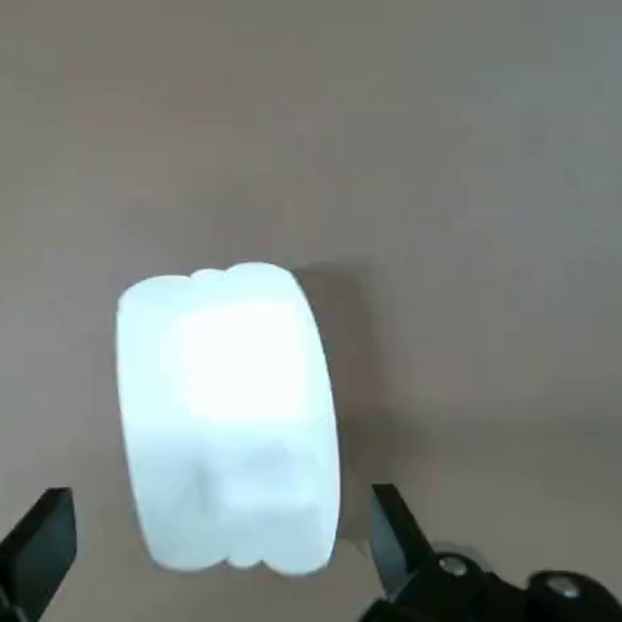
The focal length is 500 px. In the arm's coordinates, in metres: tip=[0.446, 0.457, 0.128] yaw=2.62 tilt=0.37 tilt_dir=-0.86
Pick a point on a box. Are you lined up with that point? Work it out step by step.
Box: at (227, 416)
Going straight down, the gripper lands at: (306, 424)
Offset right in the picture ≈ -0.043 m
Offset up in the picture ≈ 0.002 m
Picture right, in the arm's axes = (cos(yaw), sin(yaw)) = (cos(2.62), sin(2.62)) = (-0.867, 0.498)
Picture up, in the arm's axes = (-sin(yaw), cos(yaw)) = (-0.498, -0.867)
Move = offset right * picture right + offset up * picture up = -0.043 * (-0.867, 0.498) + 0.002 * (-0.498, -0.867) = (0.036, -0.023) m
Target = tip + move = (0.446, 0.457) + (0.036, -0.023) = (0.482, 0.434) m
Distance to move = sqrt(0.036^2 + (-0.023)^2) = 0.043 m
Lined up (within 0.02 m)? 0.043 >= 0.02, so no
